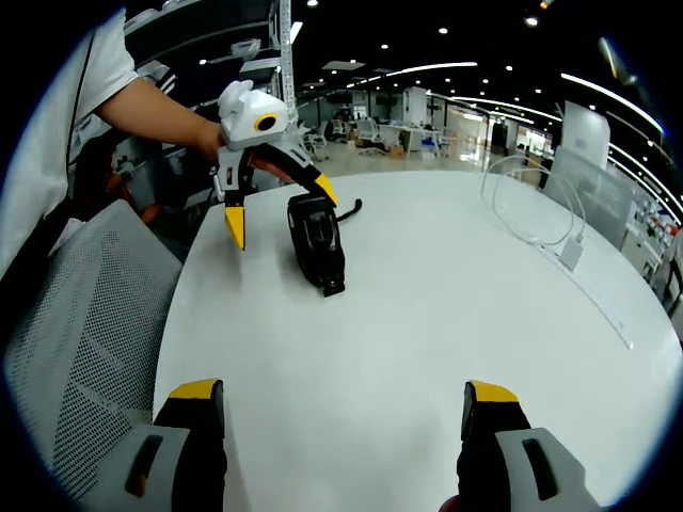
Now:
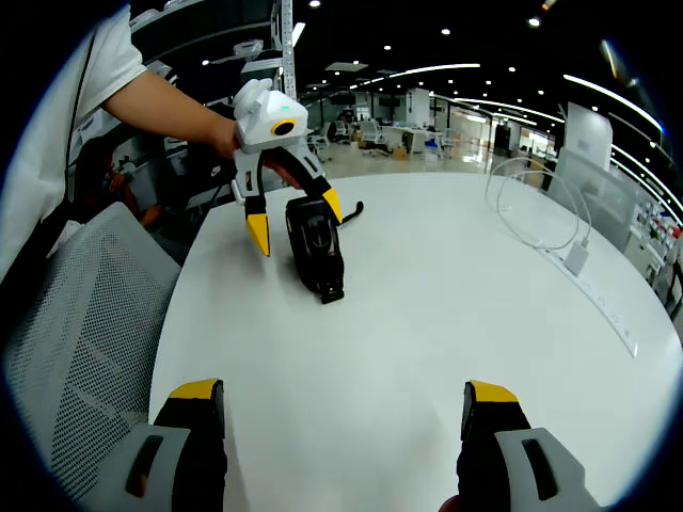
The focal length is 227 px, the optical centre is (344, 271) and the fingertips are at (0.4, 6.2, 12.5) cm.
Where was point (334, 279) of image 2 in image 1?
[335, 273]
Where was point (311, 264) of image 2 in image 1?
[312, 257]
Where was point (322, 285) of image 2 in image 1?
[324, 278]
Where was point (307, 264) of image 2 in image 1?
[309, 257]
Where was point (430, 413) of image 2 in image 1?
[429, 412]
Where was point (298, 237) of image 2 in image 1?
[300, 232]
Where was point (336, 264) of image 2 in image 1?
[337, 258]
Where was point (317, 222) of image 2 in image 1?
[319, 217]
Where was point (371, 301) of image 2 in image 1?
[371, 296]
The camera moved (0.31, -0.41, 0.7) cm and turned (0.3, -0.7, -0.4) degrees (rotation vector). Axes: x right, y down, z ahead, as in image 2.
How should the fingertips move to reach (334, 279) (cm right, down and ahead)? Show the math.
In image 1: (335, 273)
Lens distortion: small
Corrected for the turn = (335, 273) rotated by (-0.3, 0.7, 0.4) degrees = (338, 274)
Parallax in y = 274 - 279 = -5 px, too small to triangulate
Depth by eye ≈ 22.7 cm
Right of the camera = (x - centre x) · depth / focal length = (334 - 344) · 22.7 / 227 = -1.0 cm
Down from the camera = (y - centre y) · depth / focal length = (279 - 271) · 22.7 / 227 = 0.8 cm
From the fingertips = (right, down, depth) - fingertips = (-1.0, 0.8, 22.7) - (0.4, 6.2, 12.5) = (-1.4, -5.4, 10.2) cm
Would closing now pinch that exact spot? no
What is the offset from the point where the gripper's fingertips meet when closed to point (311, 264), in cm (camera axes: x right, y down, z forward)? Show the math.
In image 1: (312, 257)
Lens distortion: small
Corrected for the turn = (312, 257) rotated by (-0.3, 0.7, 0.4) degrees = (315, 258)
Parallax in y = 258 - 264 = -6 px, too small to triangulate
Depth by eye ≈ 22.2 cm
Right of the camera = (x - centre x) · depth / focal length = (311 - 344) · 22.2 / 227 = -3.2 cm
Down from the camera = (y - centre y) · depth / focal length = (264 - 271) · 22.2 / 227 = -0.7 cm
From the fingertips = (right, down, depth) - fingertips = (-3.2, -0.7, 22.2) - (0.4, 6.2, 12.5) = (-3.6, -6.9, 9.7) cm
Would closing now pinch that exact spot? no
